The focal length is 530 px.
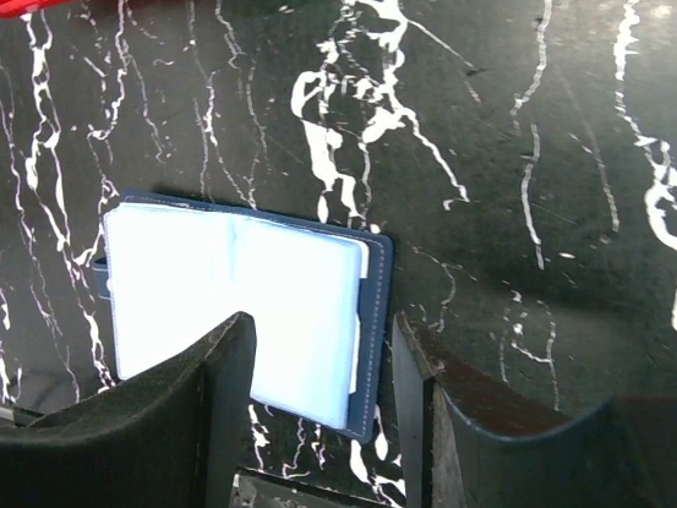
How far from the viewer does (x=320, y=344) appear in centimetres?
25.1

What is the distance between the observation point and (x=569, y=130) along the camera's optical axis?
0.187 metres

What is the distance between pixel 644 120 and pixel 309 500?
253mm

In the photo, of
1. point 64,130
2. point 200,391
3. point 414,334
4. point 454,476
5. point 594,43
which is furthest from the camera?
point 64,130

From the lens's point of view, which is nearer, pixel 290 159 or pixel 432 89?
pixel 432 89

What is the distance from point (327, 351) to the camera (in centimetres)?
25.0

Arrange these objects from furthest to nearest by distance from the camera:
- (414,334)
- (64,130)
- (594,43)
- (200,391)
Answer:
(64,130) → (594,43) → (414,334) → (200,391)

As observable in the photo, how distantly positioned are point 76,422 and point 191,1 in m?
0.231

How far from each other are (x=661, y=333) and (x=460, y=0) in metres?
0.141

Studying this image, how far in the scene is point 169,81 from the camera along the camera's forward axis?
27.0cm

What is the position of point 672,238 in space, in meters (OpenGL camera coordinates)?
(0.115, 0.005, -0.179)

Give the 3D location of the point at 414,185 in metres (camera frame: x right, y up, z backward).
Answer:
(0.031, 0.028, -0.220)

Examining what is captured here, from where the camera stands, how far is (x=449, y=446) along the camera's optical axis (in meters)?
0.071

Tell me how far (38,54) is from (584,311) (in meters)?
0.324

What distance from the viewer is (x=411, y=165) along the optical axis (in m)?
0.219

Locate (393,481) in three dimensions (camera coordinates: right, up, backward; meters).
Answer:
(0.028, -0.115, -0.264)

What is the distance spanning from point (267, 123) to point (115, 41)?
0.342 feet

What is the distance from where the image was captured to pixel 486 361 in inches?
8.81

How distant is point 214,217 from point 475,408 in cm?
20.7

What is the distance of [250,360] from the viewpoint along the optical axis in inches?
5.72

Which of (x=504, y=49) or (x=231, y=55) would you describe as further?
(x=231, y=55)

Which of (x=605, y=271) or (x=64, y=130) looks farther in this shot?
(x=64, y=130)

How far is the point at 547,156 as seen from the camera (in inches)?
7.58
